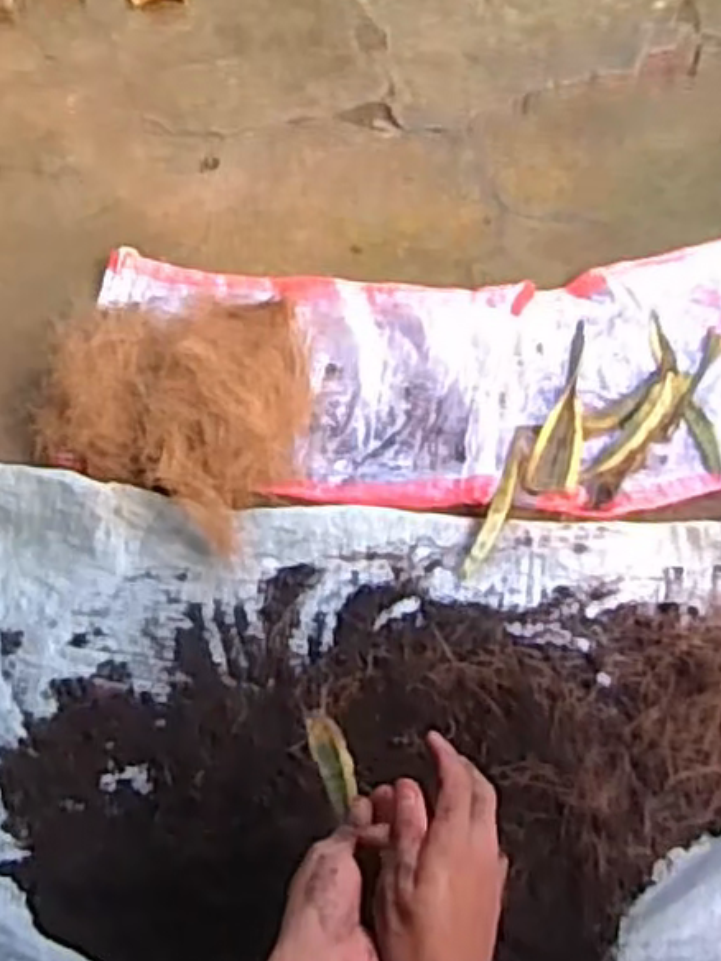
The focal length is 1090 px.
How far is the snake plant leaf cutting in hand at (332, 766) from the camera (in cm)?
71.5
